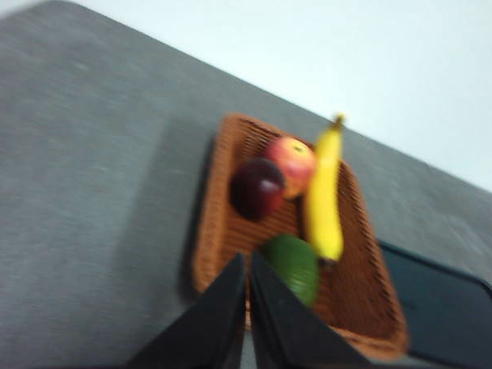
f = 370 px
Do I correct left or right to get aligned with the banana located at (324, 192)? right
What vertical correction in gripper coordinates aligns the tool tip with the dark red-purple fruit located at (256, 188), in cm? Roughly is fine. down by 8 cm
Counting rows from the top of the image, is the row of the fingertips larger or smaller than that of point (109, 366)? smaller
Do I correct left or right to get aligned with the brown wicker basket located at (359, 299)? right
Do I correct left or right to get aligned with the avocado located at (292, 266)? right
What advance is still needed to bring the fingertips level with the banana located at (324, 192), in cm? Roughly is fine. 31 cm
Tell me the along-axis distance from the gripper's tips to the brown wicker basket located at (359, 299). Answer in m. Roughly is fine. 0.19 m
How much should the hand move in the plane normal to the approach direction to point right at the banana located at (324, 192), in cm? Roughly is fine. right by 9 cm and down by 11 cm
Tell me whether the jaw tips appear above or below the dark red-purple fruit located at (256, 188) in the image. below
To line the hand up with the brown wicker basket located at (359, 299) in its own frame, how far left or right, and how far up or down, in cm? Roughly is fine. right by 11 cm and down by 17 cm
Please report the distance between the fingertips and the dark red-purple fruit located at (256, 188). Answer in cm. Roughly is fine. 26 cm
